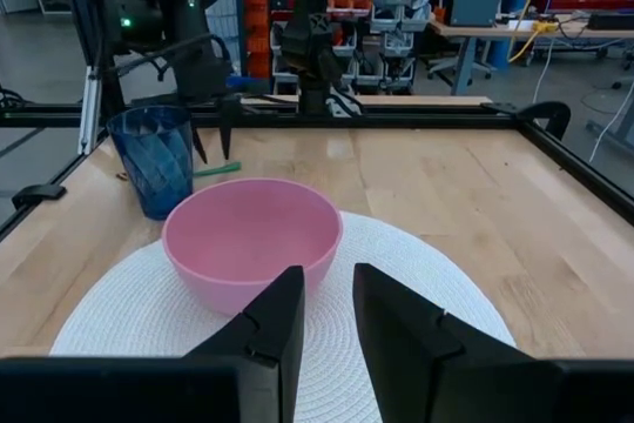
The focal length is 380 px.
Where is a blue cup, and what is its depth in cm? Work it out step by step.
Pixel: (154, 178)
Endpoints: (127, 172), (192, 145)
Size in the image = √((192 − 127)² + (172 − 145)²) = 70 px
Real size ≈ 7.8 cm
Depth = focal length × real size / size in the image = 380 × 7.8 / 70 = 42.3 cm
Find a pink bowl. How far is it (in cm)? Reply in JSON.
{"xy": [254, 227], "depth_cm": 39.3}
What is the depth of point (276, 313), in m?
0.073
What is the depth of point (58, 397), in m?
0.036
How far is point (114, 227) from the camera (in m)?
0.441
